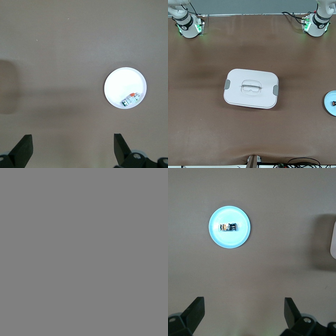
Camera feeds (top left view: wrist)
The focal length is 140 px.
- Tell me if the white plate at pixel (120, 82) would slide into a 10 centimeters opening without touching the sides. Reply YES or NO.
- NO
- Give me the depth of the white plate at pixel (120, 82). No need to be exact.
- Close to 0.62 meters.
